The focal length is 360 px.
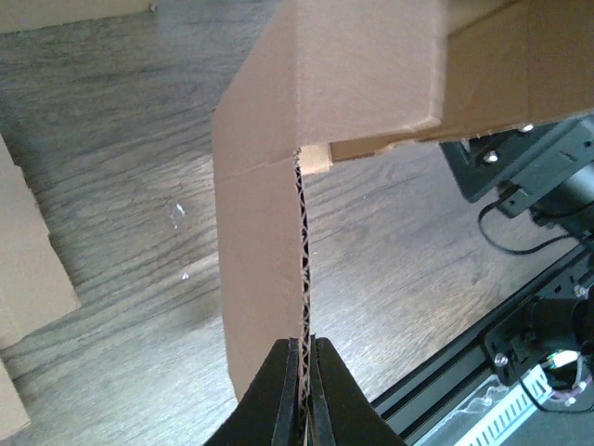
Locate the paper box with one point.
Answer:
(353,65)

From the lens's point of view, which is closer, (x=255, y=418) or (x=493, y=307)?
(x=255, y=418)

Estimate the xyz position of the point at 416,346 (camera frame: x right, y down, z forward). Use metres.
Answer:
(0.132, 0.136, 0.413)

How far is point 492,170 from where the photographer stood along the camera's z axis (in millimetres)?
191

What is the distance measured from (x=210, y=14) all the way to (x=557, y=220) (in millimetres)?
383

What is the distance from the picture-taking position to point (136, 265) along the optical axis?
322 mm

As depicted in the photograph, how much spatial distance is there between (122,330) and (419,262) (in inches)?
12.77

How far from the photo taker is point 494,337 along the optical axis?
0.440 m

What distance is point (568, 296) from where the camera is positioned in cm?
50.0

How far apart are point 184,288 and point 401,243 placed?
24.8cm

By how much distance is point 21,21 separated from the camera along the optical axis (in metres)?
0.315

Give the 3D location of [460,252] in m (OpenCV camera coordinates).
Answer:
(0.203, 0.033, 0.460)

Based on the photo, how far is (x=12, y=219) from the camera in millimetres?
274

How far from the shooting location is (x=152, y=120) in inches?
13.78

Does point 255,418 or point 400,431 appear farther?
point 400,431

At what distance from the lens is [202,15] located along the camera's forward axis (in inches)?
15.31

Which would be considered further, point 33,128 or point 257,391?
point 33,128

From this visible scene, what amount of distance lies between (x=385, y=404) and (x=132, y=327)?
0.878 ft
